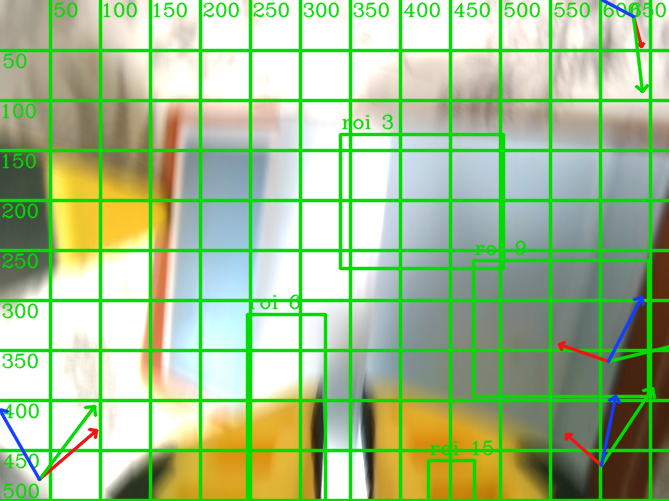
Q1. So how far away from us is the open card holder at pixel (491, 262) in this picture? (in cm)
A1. 9.4 centimetres

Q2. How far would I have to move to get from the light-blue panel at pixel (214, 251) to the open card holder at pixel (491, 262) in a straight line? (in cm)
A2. 8.8 centimetres

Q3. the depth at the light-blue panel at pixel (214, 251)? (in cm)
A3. 13.7 centimetres

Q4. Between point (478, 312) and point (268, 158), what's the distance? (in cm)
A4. 7.4 centimetres

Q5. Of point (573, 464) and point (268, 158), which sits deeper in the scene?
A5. Point (268, 158)

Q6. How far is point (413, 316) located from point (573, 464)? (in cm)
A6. 4.9 centimetres

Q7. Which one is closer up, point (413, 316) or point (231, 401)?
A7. Point (413, 316)

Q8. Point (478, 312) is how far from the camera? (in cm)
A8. 9.6 centimetres

